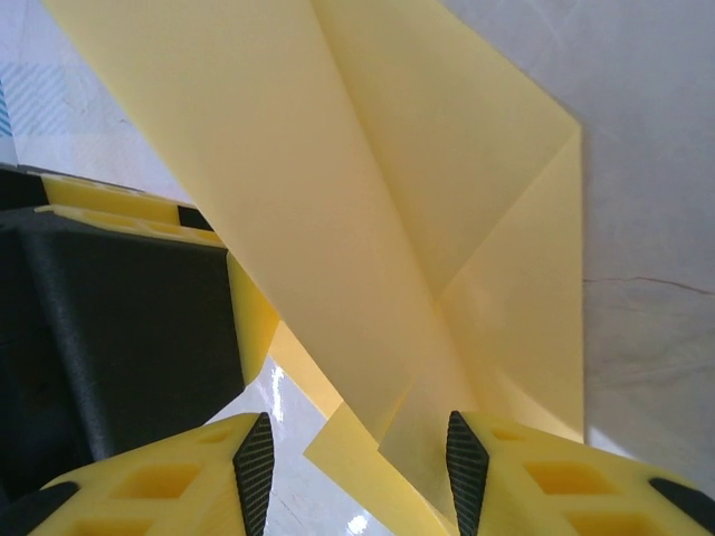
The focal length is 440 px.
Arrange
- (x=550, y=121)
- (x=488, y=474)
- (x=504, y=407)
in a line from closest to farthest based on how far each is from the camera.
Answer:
(x=488, y=474) < (x=550, y=121) < (x=504, y=407)

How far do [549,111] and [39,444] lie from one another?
0.122 m

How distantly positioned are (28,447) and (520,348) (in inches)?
4.22

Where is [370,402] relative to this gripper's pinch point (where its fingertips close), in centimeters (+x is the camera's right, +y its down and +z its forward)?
(0.3, -0.4, 0.8)

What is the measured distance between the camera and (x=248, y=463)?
3.02 inches

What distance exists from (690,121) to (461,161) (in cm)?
4.3

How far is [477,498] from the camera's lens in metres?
0.072

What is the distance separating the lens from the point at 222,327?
0.100 metres

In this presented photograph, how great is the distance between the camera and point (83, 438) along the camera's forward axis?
0.090 m

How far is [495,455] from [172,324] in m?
0.067

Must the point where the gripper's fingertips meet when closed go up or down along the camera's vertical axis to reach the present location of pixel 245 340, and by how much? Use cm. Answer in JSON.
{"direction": "up", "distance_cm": 1.8}

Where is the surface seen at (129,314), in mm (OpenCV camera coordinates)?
(-44, 9, 86)

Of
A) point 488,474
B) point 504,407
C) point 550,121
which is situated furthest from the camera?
point 504,407

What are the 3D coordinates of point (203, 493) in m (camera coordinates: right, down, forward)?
(-0.021, 0.031, 0.060)

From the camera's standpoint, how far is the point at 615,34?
7.5 cm

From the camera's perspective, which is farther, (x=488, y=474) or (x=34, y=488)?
(x=34, y=488)

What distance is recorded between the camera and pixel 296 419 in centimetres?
18.6

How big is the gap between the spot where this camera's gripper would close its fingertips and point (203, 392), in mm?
37

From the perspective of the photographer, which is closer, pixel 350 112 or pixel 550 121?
pixel 550 121

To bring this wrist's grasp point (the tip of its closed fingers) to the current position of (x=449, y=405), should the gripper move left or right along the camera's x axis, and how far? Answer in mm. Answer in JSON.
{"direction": "right", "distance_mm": 23}

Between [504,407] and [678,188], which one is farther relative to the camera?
[504,407]

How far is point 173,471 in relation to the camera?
0.228 ft

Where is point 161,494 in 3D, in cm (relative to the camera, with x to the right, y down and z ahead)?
(-3.1, 3.7, 7.1)

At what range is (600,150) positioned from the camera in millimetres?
81

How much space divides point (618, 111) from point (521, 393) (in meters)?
0.065

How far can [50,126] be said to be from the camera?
364 millimetres

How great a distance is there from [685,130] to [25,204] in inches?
6.29
